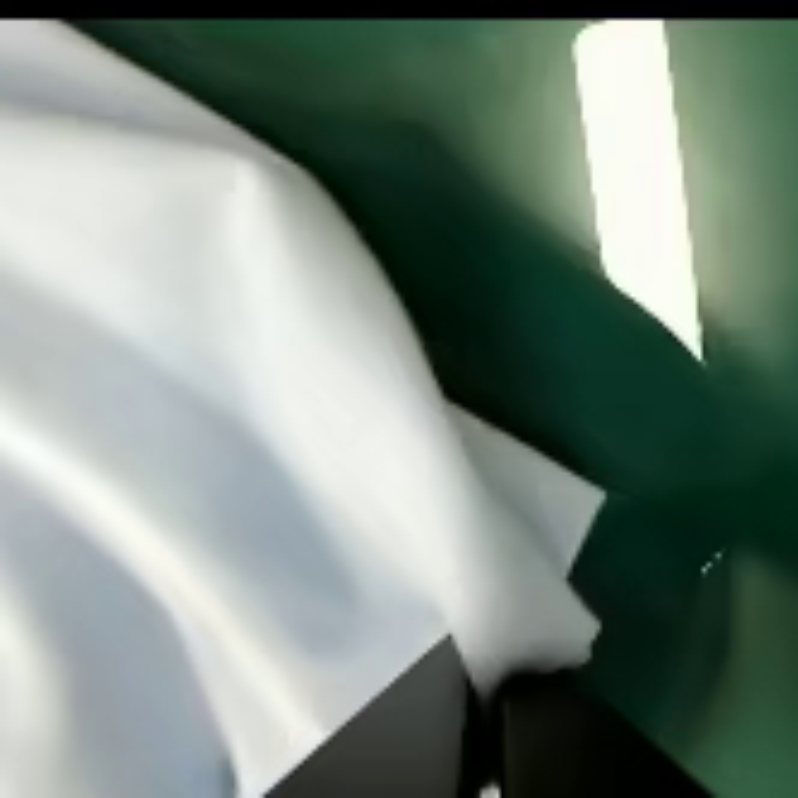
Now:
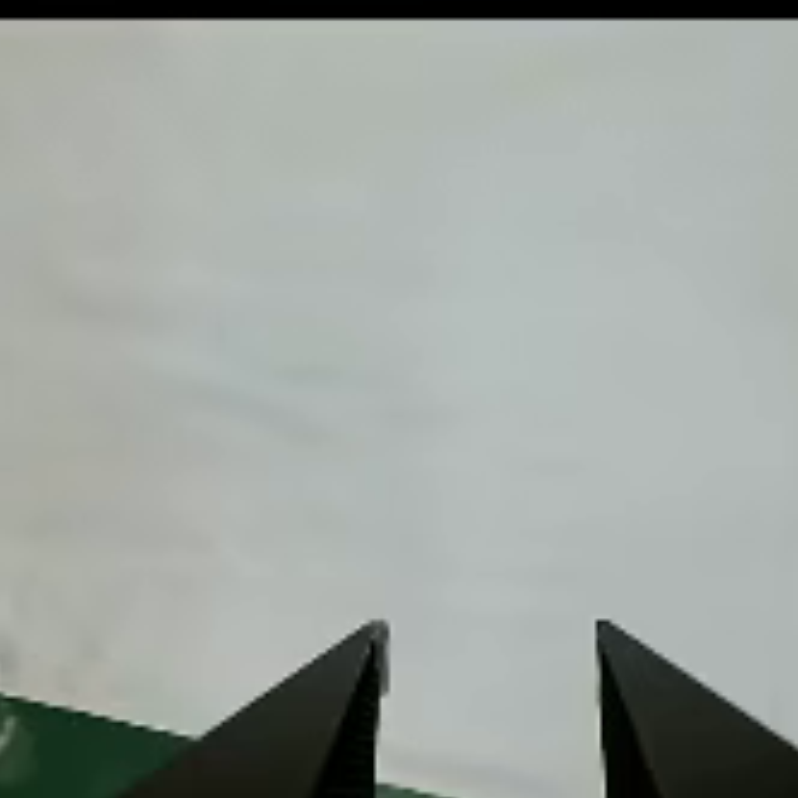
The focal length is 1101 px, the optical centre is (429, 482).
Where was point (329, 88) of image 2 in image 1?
out of view
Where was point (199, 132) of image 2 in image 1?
out of view
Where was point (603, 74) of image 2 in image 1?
out of view
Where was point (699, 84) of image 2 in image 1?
out of view
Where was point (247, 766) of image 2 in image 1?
on the gripper
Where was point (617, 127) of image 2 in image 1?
out of view
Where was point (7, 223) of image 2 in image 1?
out of view
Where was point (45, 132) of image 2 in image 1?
out of view
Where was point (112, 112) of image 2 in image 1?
out of view
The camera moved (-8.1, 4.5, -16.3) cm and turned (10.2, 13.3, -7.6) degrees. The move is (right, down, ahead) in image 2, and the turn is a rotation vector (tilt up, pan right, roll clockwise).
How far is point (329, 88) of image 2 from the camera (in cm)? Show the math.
Match in image 1: out of view, so can't triangulate
Estimated depth: about 33.7 cm
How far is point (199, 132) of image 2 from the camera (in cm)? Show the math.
Match in image 1: out of view, so can't triangulate
Estimated depth: about 35.2 cm
